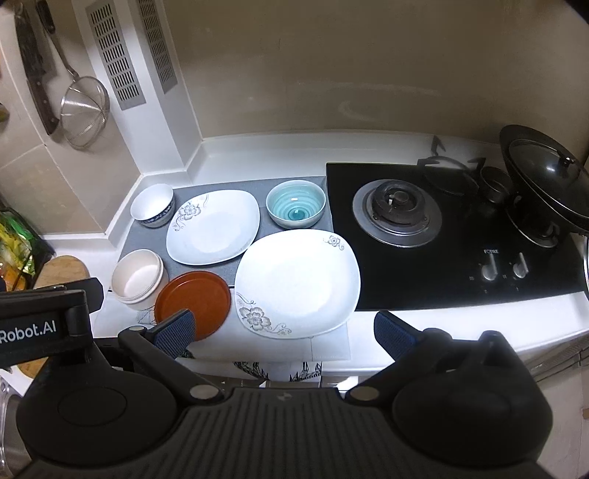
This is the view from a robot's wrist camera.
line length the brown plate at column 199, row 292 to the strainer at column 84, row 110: 444 mm
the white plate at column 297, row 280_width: 213 mm
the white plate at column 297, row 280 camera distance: 482 mm
